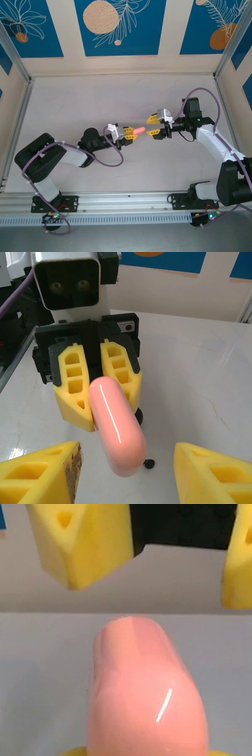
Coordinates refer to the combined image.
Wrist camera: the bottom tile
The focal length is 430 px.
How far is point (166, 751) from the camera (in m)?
0.07
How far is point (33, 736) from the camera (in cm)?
40.0
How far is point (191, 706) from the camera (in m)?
0.07
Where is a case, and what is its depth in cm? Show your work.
Position in the image: (145, 706)
Edges: (87, 748), (207, 748)
Apparent size = 207 - 87 = 120 px
Real size ≈ 2.0 cm
Depth = focal length * real size / apparent size = 430 * 2.0 / 120 = 7.2 cm
